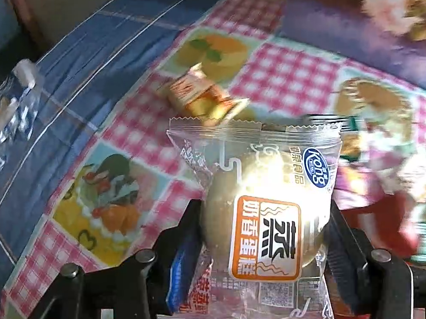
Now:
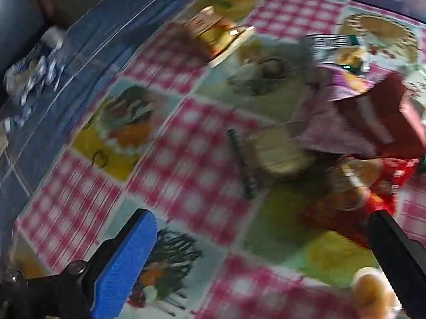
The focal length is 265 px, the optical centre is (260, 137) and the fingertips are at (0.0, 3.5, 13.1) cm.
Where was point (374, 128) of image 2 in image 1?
[374, 243]
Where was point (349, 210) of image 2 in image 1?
[344, 318]
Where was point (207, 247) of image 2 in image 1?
out of view
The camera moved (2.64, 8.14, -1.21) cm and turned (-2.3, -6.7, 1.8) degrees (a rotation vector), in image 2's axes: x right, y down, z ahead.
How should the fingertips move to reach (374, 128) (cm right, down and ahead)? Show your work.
In image 1: (374, 243)
Lens distortion: too large to triangulate
Depth ≈ 19.2 cm
Right of the camera ≈ 8.9 cm
Down from the camera ≈ -0.7 cm
From the fingertips = (right, down, depth) - fingertips = (8.9, -0.7, 19.2) - (0.0, 3.5, 13.1) = (8.9, -4.2, 6.1) cm
Between the fingers? no
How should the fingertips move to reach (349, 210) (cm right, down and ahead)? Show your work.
In image 1: (344, 318)
Lens distortion: too large to triangulate
Depth ≈ 17.5 cm
Right of the camera ≈ 6.4 cm
Down from the camera ≈ 5.2 cm
From the fingertips = (right, down, depth) - fingertips = (6.4, 5.2, 17.5) - (0.0, 3.5, 13.1) = (6.4, 1.7, 4.4) cm
Between the fingers? no
